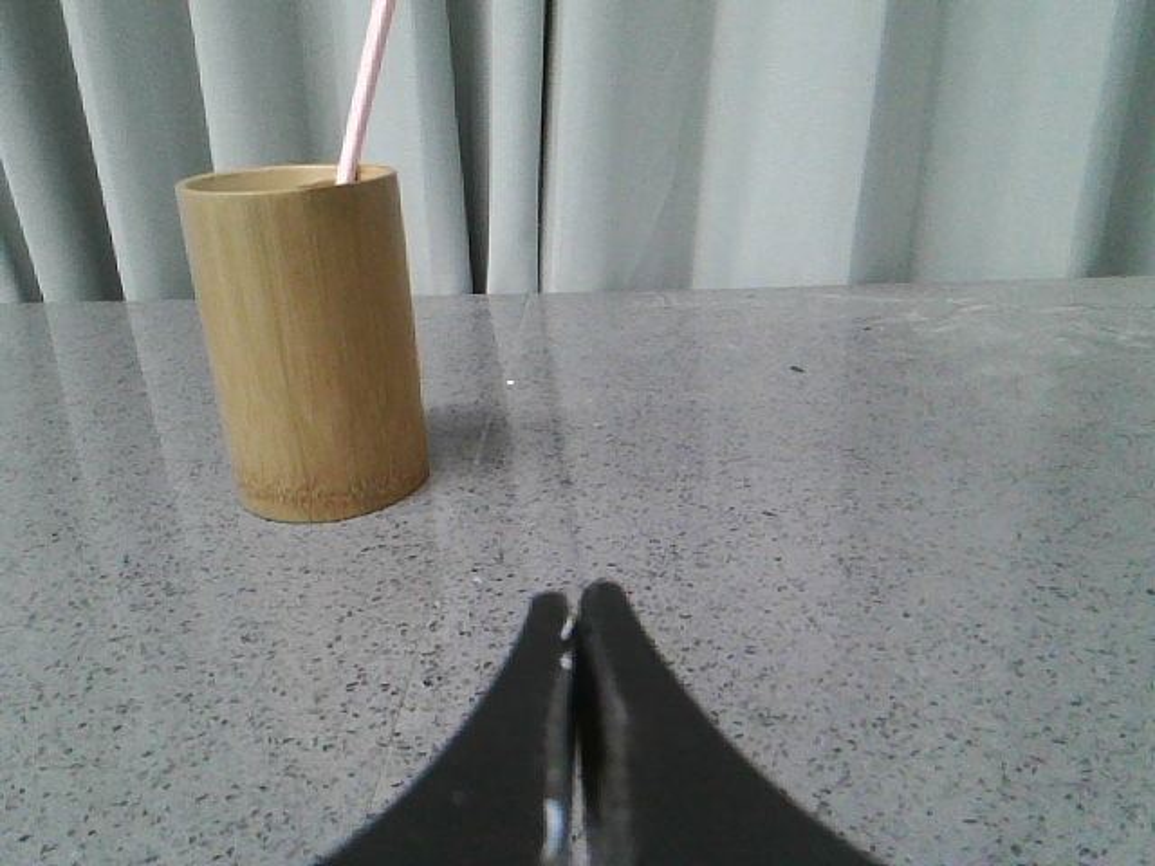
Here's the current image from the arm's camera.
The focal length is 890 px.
Can I get the width of the bamboo holder?

approximately 0.075 meters

Length of the straight line joining the bamboo holder at x=309, y=345 and the chopstick at x=363, y=92?

approximately 0.118 meters

How far is the bamboo holder from me, looking through this camera?

approximately 0.320 meters

Compute the real length of the bamboo holder.

approximately 0.148 meters

